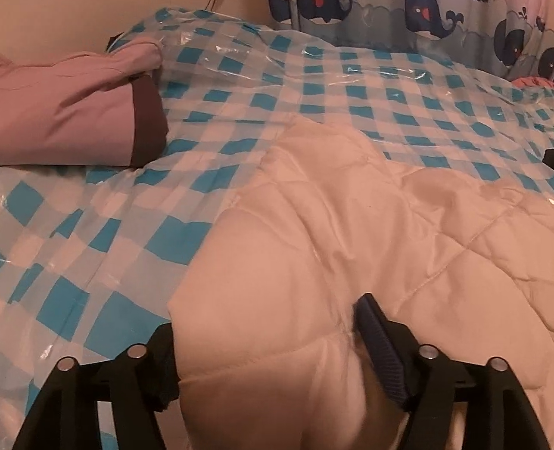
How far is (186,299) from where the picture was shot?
9.6 cm

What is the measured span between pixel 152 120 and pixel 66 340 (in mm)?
380

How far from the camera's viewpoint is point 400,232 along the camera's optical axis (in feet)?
0.46

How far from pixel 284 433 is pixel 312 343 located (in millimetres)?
36

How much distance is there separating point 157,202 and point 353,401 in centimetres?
29.7

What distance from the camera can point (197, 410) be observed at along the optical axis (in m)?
0.07

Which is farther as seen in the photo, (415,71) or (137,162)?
(415,71)

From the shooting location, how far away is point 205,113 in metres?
0.52

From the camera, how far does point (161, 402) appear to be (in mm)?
61

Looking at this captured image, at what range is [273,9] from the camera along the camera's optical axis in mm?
748

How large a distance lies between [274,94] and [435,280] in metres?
0.59

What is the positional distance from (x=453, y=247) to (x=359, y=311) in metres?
0.08

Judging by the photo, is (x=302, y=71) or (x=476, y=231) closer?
(x=476, y=231)

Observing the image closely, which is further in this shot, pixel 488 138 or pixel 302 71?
pixel 302 71

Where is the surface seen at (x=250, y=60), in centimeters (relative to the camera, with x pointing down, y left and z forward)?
(-43.4, 6.9, 61.0)

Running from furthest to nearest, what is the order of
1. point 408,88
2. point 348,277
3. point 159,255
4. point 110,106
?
1. point 408,88
2. point 110,106
3. point 159,255
4. point 348,277

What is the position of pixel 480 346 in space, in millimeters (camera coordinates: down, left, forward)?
(55, -93, 87)

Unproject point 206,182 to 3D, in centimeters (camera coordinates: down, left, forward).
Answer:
(-5.6, 9.3, 34.1)

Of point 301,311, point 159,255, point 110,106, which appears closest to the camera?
point 301,311

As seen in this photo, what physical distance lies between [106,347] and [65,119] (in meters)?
0.35

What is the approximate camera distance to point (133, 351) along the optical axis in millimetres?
71

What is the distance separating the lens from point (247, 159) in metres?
0.39

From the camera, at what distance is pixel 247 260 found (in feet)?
0.36
